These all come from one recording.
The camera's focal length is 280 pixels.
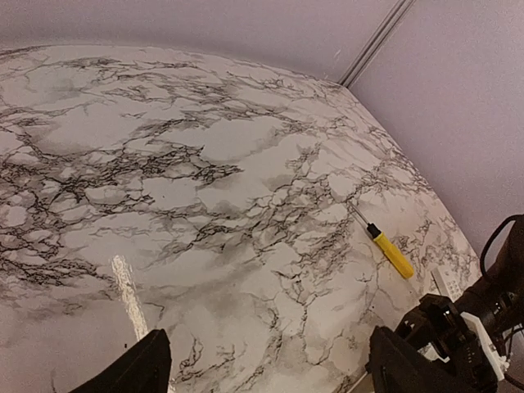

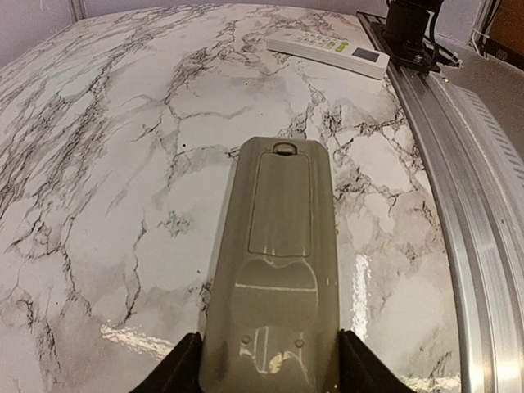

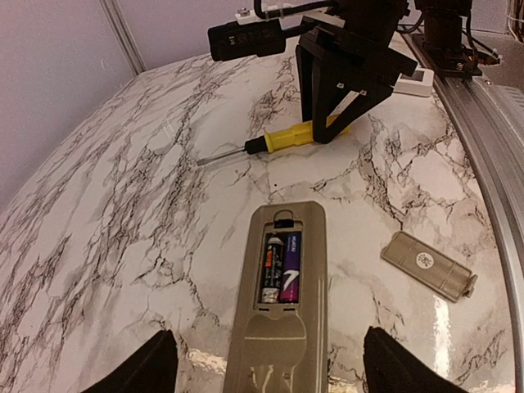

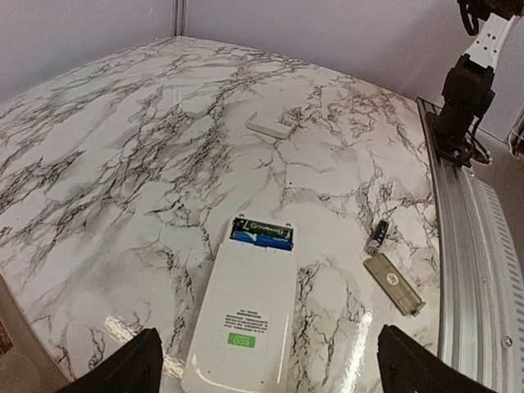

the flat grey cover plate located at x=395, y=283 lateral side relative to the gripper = right
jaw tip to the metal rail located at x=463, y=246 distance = 25.4 cm
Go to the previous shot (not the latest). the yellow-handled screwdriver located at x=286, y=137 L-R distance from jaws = right 1.5 cm
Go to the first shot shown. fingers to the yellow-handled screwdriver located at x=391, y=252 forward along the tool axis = 23.8 cm
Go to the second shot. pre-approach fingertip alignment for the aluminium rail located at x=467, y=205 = right 13.0 cm / up 2.3 cm
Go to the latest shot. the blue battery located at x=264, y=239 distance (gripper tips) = 10.6 cm
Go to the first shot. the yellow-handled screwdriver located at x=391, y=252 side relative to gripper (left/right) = right
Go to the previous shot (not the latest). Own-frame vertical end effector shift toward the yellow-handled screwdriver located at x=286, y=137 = up
